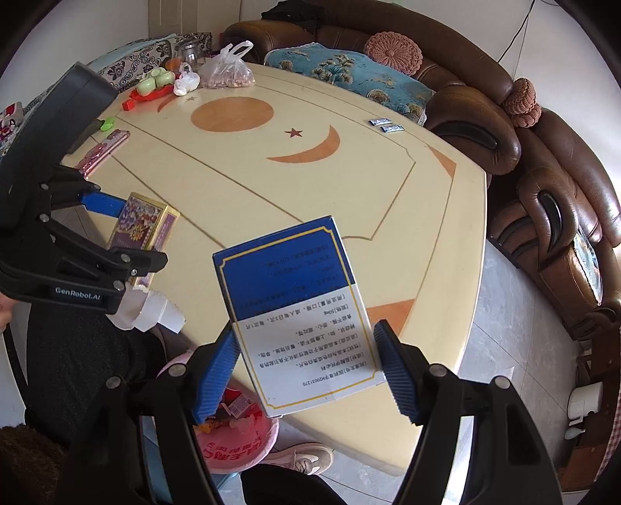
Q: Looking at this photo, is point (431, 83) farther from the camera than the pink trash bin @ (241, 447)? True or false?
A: true
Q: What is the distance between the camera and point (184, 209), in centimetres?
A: 32.3 centimetres
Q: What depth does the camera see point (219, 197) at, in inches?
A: 13.5 inches
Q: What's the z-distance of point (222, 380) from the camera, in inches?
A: 3.4 inches
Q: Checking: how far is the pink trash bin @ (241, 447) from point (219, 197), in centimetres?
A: 52.6 centimetres
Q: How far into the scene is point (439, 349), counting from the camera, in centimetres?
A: 28.0 centimetres
